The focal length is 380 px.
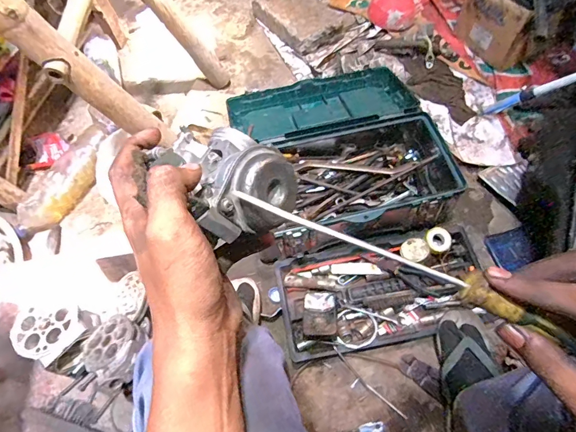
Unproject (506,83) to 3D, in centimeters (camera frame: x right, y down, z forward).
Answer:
(61.0, -36.8, 105.3)

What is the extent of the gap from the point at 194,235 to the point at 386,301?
0.648 m

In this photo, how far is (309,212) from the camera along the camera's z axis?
33.68 inches

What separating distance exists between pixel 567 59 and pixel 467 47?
0.910 ft

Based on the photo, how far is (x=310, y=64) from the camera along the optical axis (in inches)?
44.02

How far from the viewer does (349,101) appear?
1006 mm

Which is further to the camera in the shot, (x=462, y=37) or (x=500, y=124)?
(x=462, y=37)

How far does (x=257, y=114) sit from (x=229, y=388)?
2.712 ft

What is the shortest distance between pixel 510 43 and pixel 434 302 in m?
0.733

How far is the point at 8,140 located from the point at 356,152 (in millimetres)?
797

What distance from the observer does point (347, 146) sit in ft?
2.962

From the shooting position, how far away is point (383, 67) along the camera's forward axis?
3.387 ft

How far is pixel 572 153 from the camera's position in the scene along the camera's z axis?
0.680 m

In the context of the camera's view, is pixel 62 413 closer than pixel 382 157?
Yes

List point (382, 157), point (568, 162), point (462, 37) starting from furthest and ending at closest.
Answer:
1. point (462, 37)
2. point (382, 157)
3. point (568, 162)

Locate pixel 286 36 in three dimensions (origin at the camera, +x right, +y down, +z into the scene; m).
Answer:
(-0.004, -0.535, 1.151)

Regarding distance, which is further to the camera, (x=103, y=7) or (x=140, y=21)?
(x=140, y=21)

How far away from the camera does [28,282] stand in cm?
81.4

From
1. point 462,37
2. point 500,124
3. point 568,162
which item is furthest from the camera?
point 462,37

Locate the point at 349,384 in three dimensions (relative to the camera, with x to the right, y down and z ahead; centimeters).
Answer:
(12.1, 33.0, 74.9)

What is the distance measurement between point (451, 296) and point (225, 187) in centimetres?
68.4

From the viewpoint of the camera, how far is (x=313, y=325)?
73.8 cm

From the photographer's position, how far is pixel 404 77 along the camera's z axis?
1082mm
